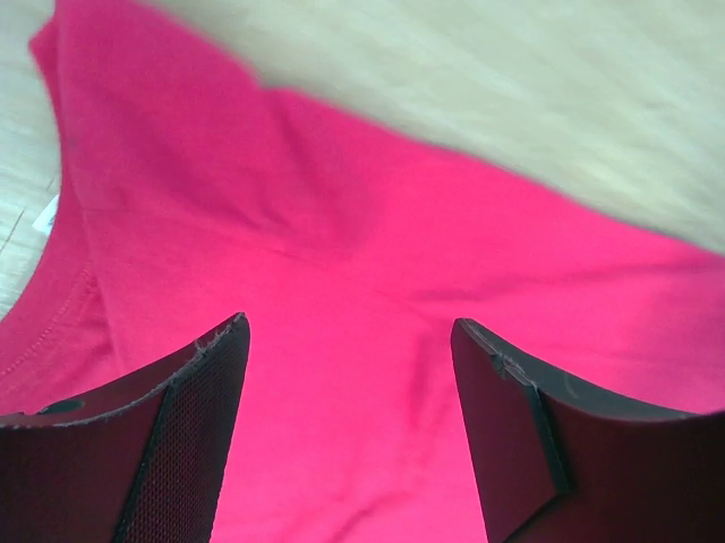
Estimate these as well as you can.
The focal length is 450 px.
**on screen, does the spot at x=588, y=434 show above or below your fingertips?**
below

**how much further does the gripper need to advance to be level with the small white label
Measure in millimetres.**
67 mm

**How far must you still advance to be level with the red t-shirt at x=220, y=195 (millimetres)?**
87 mm

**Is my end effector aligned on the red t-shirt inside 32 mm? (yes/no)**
no

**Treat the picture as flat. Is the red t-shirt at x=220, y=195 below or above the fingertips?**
above

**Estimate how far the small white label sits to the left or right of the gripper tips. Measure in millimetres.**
left by 144 mm

